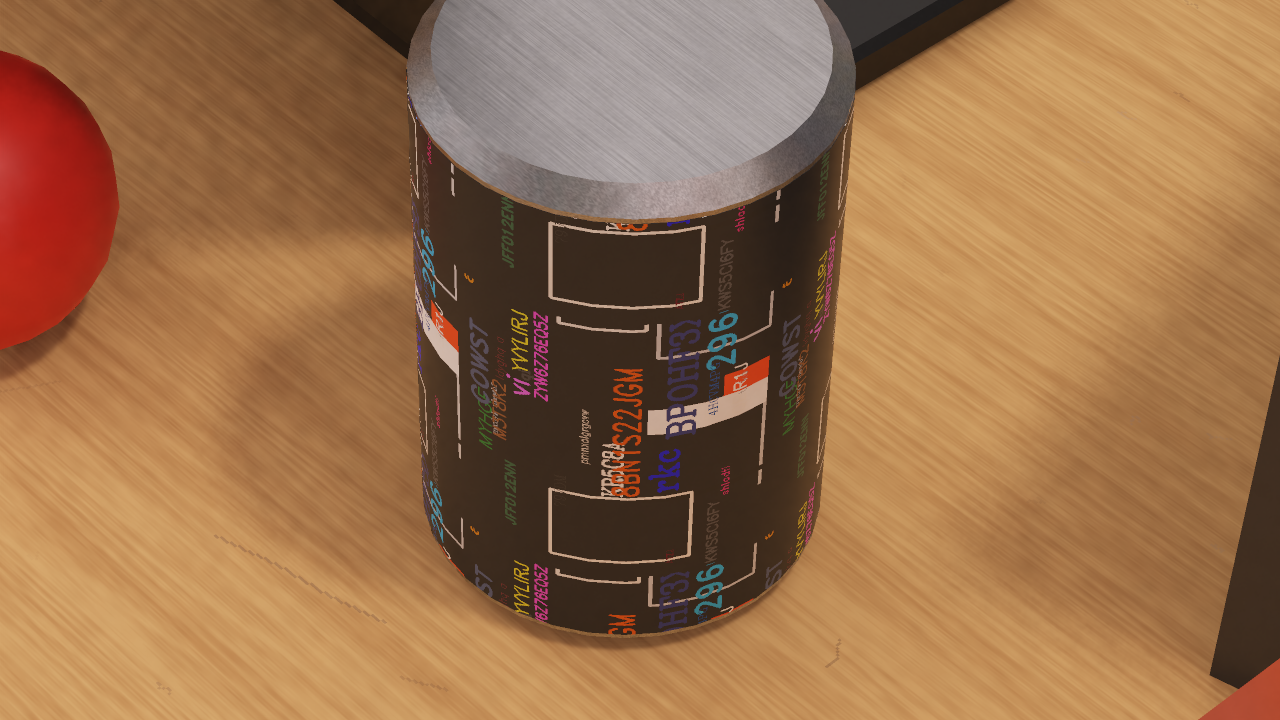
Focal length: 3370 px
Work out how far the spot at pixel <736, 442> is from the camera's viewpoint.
Around 57.3 cm

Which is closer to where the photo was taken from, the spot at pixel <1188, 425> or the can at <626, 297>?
The can at <626, 297>

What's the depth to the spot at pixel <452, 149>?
Around 53.9 cm

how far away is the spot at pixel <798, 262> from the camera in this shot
Around 55.4 cm

